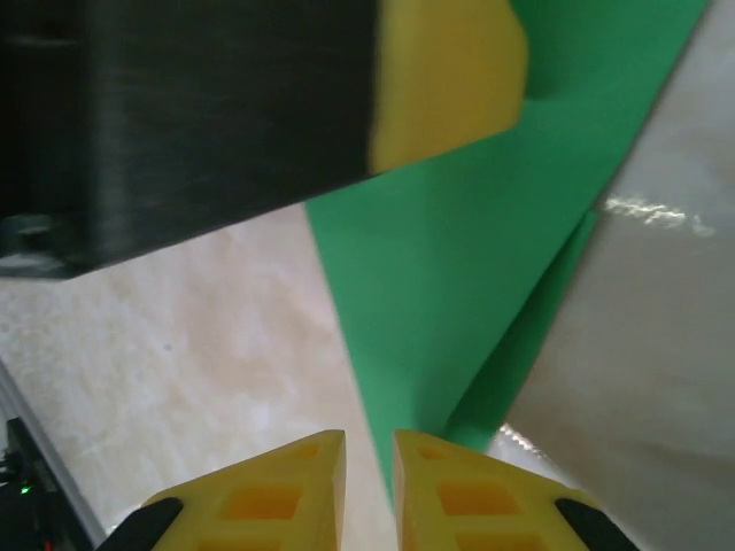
Operator: How much should the claw move across and up or down to aim at the green sheet at column 438, row 249 in cm? Reply in plain English.
Robot: The move is 1.6 cm to the right and 3.3 cm up.
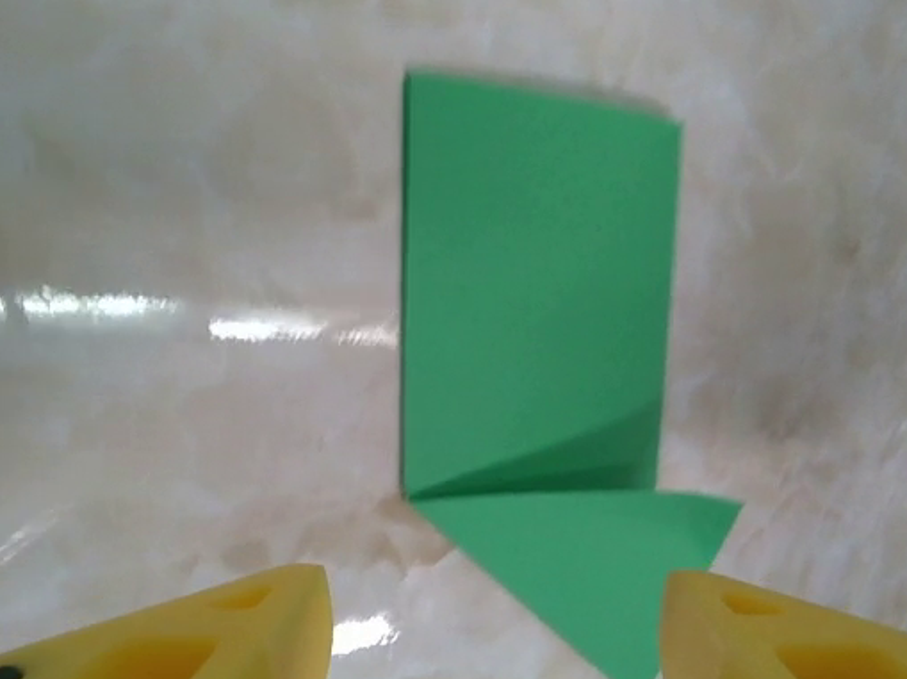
Operator: How much should the claw move across and up or down to aim at the green paper at column 540, row 195 in cm? Reply in plain English.
Robot: The move is 1.1 cm to the right and 2.7 cm up.
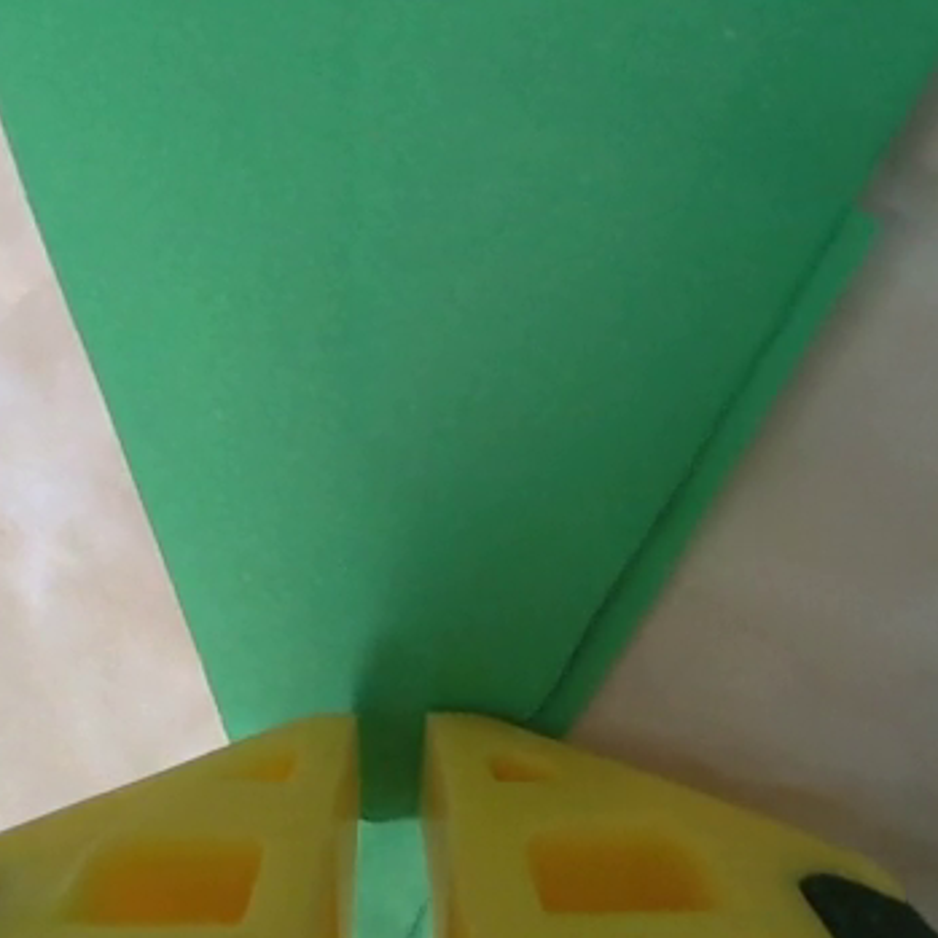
Operator: How much should the claw move across and up or down to aim at the green sheet at column 458, row 63 in cm? Reply in plain English.
Robot: The move is 0.4 cm to the right and 5.9 cm up.
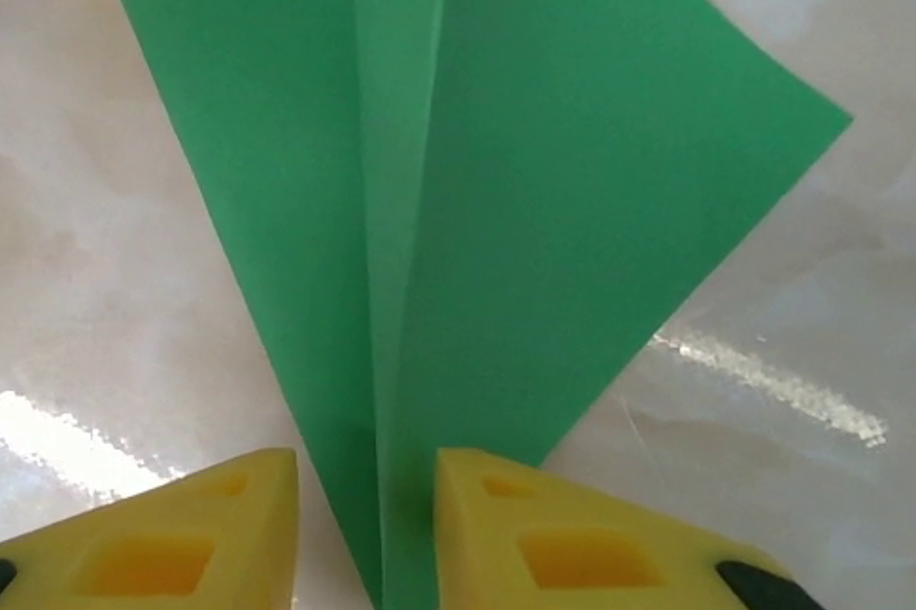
Operator: How much should the claw move across and up or down to aim at the green sheet at column 478, row 136 in cm? Reply in plain English.
Robot: The move is 1.5 cm to the right and 3.7 cm up.
